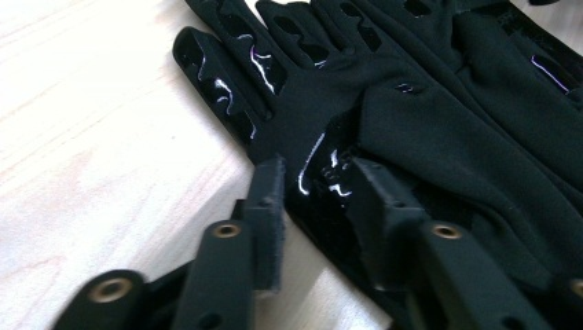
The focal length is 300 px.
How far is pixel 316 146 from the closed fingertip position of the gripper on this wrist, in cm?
1.7

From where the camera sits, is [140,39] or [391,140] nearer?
[391,140]

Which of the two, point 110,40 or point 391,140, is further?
point 110,40

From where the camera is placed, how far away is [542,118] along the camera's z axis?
140mm

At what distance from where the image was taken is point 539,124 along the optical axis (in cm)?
13.9

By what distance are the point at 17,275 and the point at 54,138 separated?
47mm

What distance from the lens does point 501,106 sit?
144 mm

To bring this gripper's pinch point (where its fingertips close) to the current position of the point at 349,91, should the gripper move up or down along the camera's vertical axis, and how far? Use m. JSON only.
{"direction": "up", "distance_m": 0.036}

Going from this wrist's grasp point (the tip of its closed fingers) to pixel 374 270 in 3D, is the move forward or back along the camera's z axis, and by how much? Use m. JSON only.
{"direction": "back", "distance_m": 0.036}

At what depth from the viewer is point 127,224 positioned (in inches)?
3.96

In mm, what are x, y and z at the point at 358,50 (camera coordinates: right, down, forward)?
(32, -53, 138)

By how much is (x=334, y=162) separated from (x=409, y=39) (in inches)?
3.64

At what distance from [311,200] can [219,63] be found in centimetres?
6.0

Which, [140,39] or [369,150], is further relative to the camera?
[140,39]

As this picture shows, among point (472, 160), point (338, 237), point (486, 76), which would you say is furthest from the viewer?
point (486, 76)

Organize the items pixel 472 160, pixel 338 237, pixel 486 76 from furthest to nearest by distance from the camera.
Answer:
pixel 486 76 > pixel 472 160 > pixel 338 237

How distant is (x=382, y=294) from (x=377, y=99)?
0.07 meters

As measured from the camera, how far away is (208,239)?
0.06 metres

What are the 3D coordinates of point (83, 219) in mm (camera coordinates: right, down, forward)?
(-69, 18, 99)

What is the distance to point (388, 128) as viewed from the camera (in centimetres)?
10.9

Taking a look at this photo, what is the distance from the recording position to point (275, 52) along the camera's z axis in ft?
0.40

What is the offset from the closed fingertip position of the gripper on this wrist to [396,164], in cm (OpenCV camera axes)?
(2.6, -0.7, -1.0)

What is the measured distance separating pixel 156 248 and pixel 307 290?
0.05m

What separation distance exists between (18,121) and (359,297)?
0.14 metres

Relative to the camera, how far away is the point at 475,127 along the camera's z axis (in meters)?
0.12

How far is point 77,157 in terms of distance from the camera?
0.11 m

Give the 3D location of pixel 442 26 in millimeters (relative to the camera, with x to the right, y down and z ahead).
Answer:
(85, -77, 165)
